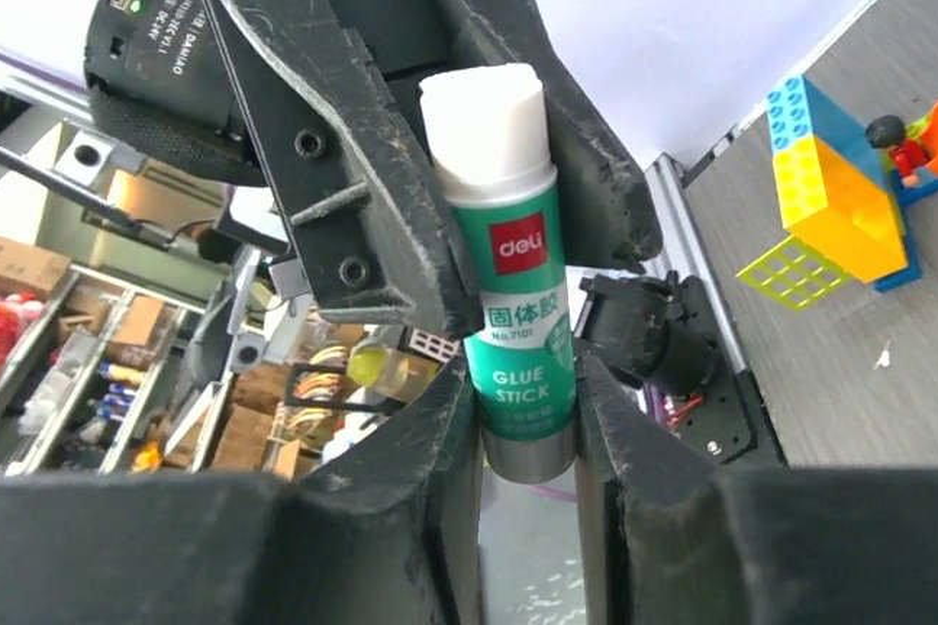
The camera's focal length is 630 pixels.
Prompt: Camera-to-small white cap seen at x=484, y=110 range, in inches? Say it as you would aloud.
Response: Three inches

